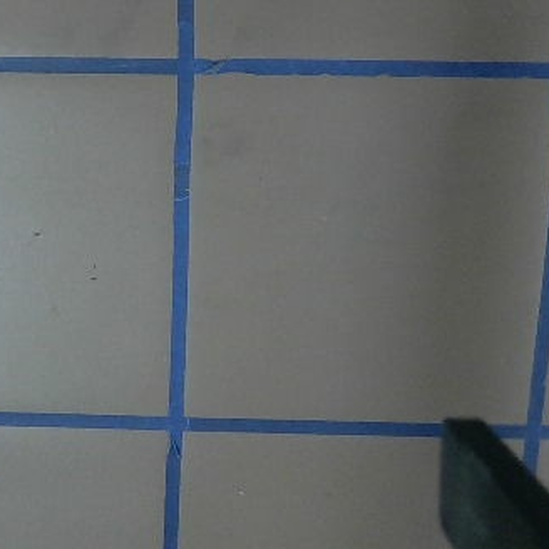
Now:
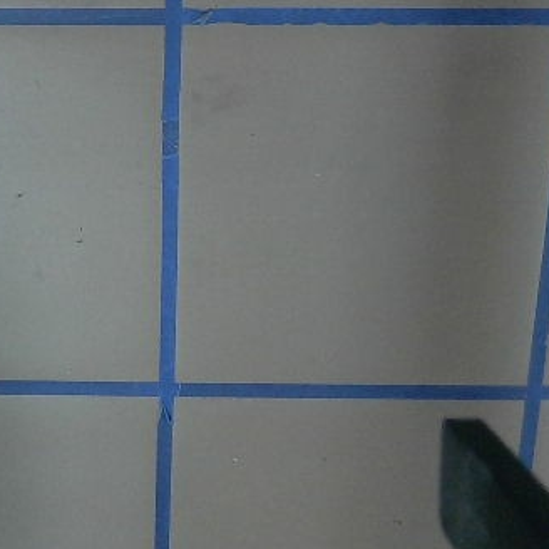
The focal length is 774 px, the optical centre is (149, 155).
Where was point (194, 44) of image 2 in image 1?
[206, 92]
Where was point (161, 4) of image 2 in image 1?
[174, 54]
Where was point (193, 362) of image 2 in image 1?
[202, 397]
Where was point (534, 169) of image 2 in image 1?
[532, 215]
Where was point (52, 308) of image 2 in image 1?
[66, 343]
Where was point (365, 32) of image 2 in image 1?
[369, 83]
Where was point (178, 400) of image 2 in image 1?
[187, 435]
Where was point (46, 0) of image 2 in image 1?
[65, 50]
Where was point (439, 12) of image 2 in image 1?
[440, 65]
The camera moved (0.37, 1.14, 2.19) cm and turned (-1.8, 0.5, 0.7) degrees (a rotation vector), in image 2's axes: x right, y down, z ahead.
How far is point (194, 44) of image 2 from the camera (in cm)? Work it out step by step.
In image 1: (206, 92)
Lens distortion: small
Without the rotation = (206, 92) rotated by (1.8, -0.5, -0.7) degrees = (198, 67)
Disparity in y = 67 - 44 = 23 px
Pixels from centre = 67 - 155 = -88 px
Depth = (focal length * move down - pixels from centre * move ahead) / disparity = (774 * 1.14 - (-88) * 2.19) / 23 = (882.36 - (-192.72)) / 23 = 1075.08 / 23 = 46.7 cm
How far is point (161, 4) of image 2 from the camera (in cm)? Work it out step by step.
In image 1: (174, 54)
Lens distortion: small
Without the rotation = (174, 54) rotated by (1.8, -0.5, -0.7) degrees = (166, 29)
Disparity in y = 29 - 4 = 25 px
Pixels from centre = 29 - 155 = -126 px
Depth = (focal length * move down - pixels from centre * move ahead) / disparity = (774 * 1.14 - (-126) * 2.19) / 25 = (882.36 - (-275.94)) / 25 = 1158.3 / 25 = 46.3 cm
